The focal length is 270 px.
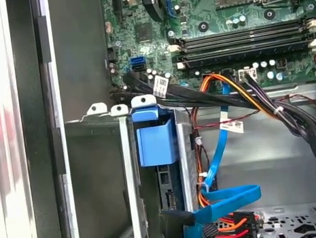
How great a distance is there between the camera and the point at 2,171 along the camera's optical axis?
1.308 ft

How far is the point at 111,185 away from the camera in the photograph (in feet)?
0.982

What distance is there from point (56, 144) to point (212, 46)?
0.202 metres

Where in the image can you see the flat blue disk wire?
[227,202]

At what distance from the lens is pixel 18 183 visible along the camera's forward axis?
39.2cm

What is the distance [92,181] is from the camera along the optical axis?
0.836ft

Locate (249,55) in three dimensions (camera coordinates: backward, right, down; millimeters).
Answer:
(-284, 98, -67)

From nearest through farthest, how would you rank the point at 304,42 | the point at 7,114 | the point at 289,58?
the point at 304,42 < the point at 289,58 < the point at 7,114

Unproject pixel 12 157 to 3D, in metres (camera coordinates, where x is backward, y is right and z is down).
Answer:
(-0.395, -0.207, 0.056)

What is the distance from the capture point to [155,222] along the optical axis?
7.30 inches

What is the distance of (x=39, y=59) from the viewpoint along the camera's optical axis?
18.7cm

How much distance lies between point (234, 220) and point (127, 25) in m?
0.258

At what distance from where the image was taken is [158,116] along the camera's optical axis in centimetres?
18.5

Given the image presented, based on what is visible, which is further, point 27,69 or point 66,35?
point 66,35

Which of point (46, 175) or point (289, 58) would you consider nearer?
point (46, 175)

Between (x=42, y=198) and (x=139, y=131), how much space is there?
7.8cm

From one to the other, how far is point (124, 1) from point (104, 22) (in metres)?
0.035

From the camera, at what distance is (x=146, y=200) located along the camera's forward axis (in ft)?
0.616
